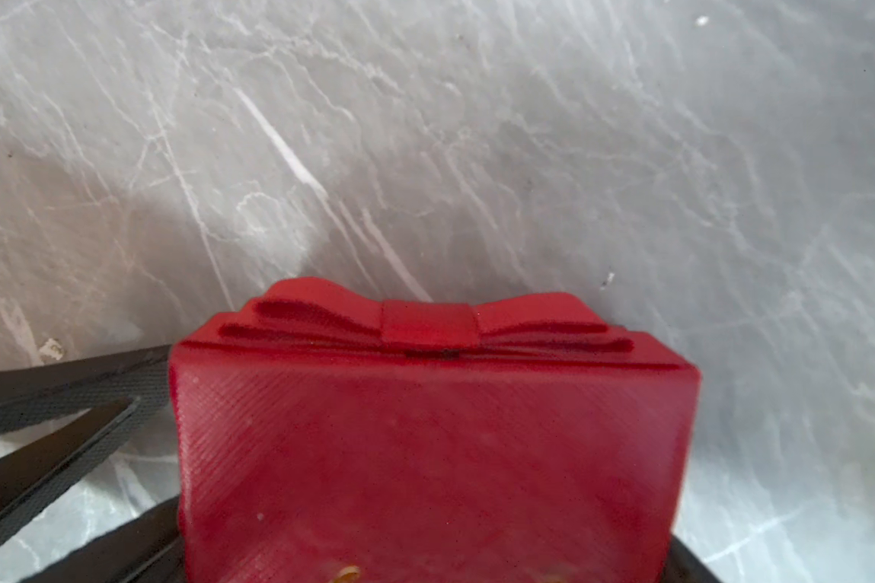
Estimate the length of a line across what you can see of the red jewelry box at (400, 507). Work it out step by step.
Real size: about 8.1 cm
Opposite edges: (180, 506), (674, 509)
Size in pixels = sqrt((674 - 180)^2 + (509 - 506)^2) = 494 px
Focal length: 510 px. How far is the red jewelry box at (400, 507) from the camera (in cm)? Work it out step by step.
Distance = focal length * real size / size in pixels = 510 * 8.1 / 494 = 8.4 cm
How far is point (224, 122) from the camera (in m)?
0.126
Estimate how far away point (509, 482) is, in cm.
8.3
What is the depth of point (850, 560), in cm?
11.7
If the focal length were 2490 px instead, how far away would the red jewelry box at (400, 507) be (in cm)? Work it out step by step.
Distance = focal length * real size / size in pixels = 2490 * 8.1 / 494 = 40.8 cm
